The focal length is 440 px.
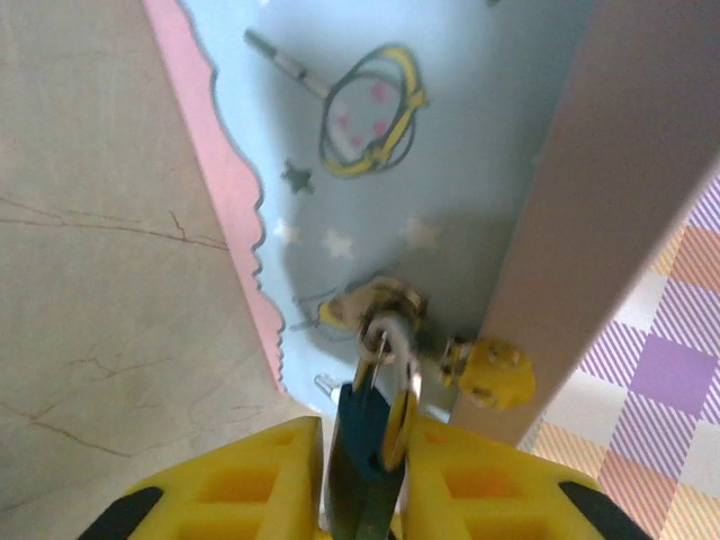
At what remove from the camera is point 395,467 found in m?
0.073

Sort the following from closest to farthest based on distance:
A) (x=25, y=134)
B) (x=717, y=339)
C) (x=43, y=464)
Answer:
(x=25, y=134) < (x=43, y=464) < (x=717, y=339)

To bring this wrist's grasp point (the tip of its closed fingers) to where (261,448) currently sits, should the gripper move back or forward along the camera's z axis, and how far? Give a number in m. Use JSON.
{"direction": "back", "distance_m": 0.018}

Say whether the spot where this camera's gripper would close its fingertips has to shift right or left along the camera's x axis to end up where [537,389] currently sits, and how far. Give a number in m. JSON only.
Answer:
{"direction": "right", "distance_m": 0.030}

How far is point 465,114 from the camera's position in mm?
49

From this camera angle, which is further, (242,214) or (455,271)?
(242,214)

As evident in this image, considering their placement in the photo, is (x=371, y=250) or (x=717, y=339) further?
(x=717, y=339)

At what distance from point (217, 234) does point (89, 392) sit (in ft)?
0.129

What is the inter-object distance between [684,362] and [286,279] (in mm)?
713

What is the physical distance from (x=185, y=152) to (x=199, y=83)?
15 mm

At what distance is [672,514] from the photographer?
22.57 inches

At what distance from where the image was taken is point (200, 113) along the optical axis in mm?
74

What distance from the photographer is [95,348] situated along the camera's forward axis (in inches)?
3.08

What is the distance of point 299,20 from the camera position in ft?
0.174

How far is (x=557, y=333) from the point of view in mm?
62

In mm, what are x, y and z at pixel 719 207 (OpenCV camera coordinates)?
(543, -95, 648)

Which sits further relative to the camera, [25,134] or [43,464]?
[43,464]

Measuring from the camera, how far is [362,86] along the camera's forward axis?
0.053 metres

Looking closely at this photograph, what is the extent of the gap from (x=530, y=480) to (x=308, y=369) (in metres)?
0.074

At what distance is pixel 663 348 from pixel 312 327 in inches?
27.26

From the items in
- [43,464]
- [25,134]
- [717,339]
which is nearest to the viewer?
[25,134]

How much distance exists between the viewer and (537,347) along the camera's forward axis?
0.066 meters

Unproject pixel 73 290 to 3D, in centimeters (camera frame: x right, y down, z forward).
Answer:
(-4.5, 0.3, 7.0)

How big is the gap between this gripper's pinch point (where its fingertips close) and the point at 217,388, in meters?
0.047

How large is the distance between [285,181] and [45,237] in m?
0.036

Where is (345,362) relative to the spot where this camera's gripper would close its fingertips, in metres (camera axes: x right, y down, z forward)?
(-0.003, -0.013, 0.017)

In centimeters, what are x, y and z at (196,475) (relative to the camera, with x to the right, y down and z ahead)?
(-2.4, 3.1, 6.7)
